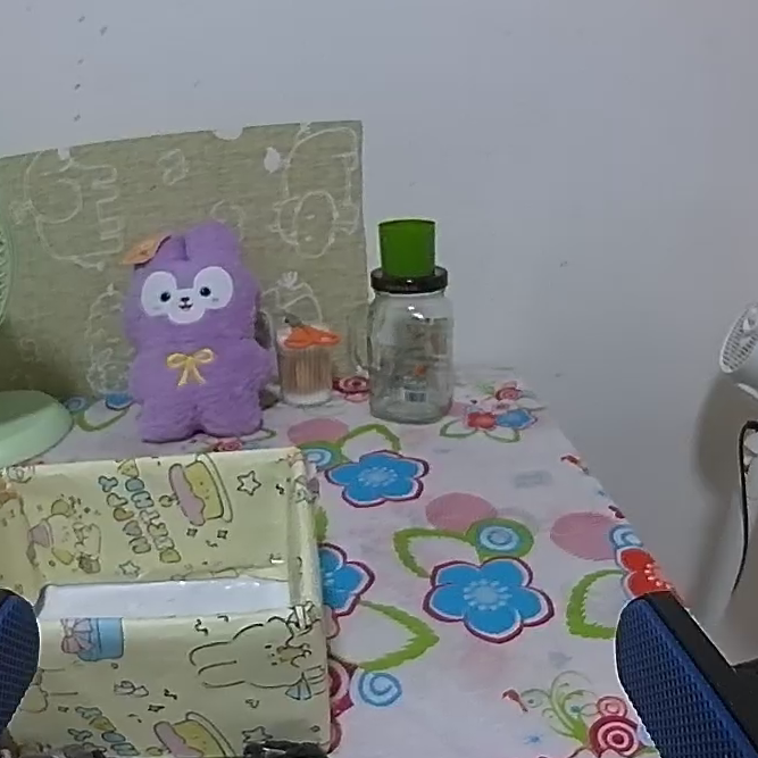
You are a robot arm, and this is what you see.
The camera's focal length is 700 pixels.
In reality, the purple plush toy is 126 millimetres wide.
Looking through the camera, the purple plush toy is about 639 millimetres away.
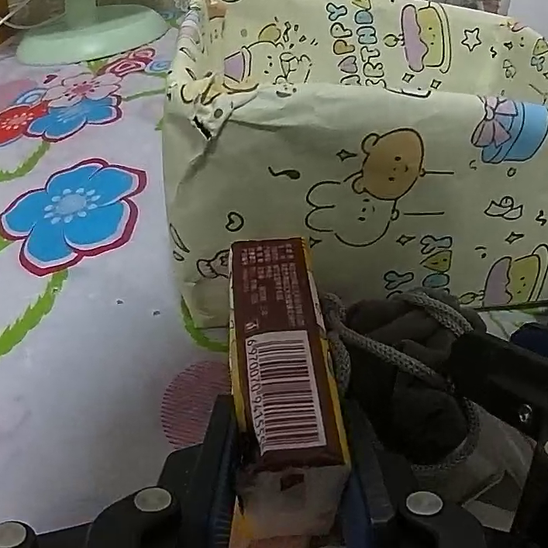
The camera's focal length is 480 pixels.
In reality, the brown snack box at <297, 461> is 21 millimetres wide.
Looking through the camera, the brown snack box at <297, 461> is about 84 millimetres away.
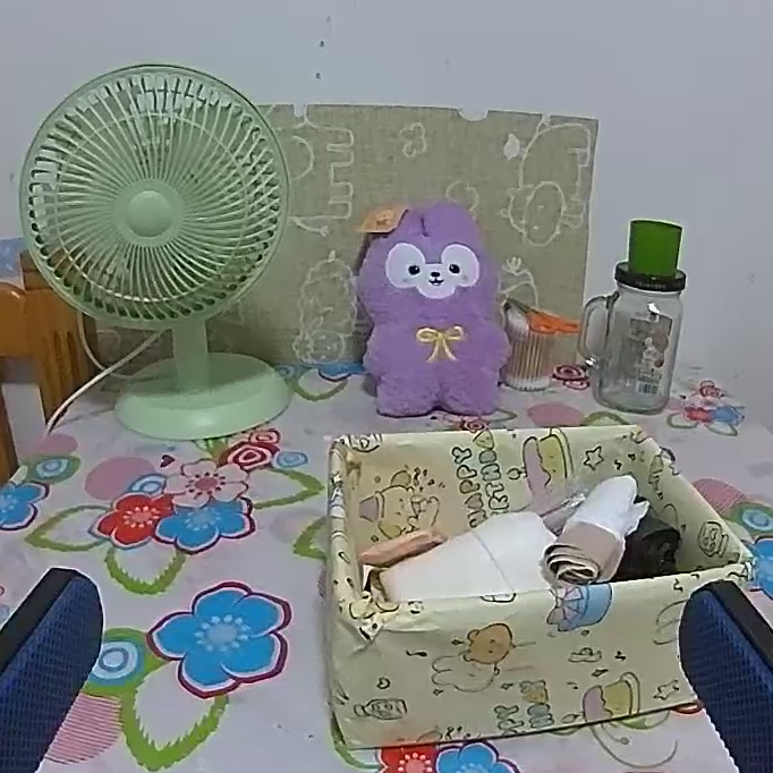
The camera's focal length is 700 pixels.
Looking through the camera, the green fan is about 479 millimetres away.
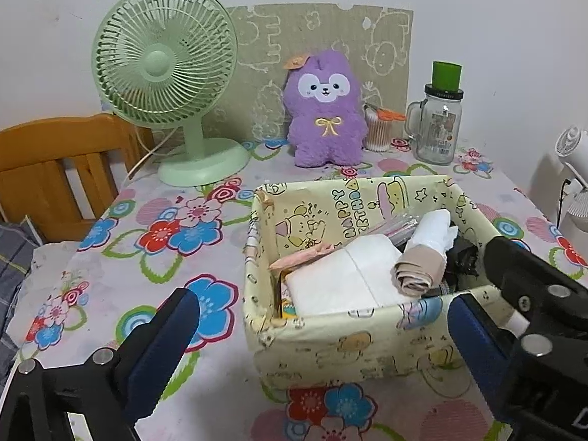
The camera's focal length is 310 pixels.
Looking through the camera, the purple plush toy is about 506 millimetres away.
